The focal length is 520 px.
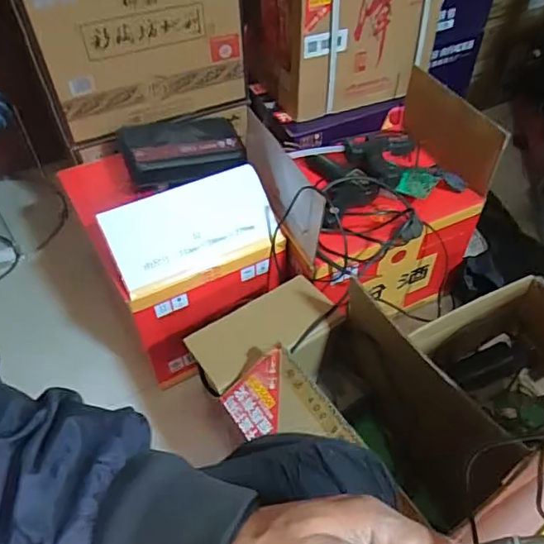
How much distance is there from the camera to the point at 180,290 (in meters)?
0.87

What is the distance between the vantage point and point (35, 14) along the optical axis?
2.923ft

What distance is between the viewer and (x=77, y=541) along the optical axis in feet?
0.86

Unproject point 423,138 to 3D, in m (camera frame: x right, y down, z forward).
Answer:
(0.315, -0.277, 1.071)

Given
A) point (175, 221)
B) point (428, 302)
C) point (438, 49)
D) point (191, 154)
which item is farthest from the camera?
point (438, 49)

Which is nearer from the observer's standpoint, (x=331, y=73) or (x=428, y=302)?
(x=331, y=73)

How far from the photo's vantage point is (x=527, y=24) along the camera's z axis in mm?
1448

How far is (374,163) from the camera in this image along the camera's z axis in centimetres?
97.2

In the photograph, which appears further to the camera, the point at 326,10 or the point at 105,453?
the point at 326,10

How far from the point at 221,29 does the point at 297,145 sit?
0.26 m

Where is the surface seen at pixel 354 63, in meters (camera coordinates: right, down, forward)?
(0.161, -0.405, 1.013)

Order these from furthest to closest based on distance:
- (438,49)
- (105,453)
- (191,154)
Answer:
1. (438,49)
2. (191,154)
3. (105,453)

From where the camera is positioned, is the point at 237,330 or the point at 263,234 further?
the point at 263,234

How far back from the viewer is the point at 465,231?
99.1 centimetres

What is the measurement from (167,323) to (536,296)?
672mm

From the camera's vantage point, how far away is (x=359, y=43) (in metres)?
0.98

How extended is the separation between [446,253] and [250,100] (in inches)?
20.81

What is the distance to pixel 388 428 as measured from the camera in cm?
80.6

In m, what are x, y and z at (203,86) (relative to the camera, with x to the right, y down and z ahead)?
(-0.137, -0.375, 1.077)

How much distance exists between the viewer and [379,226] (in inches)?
36.03

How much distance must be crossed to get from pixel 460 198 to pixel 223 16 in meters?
0.56

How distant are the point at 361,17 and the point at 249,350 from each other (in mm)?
637

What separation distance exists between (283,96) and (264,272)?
38.6 cm
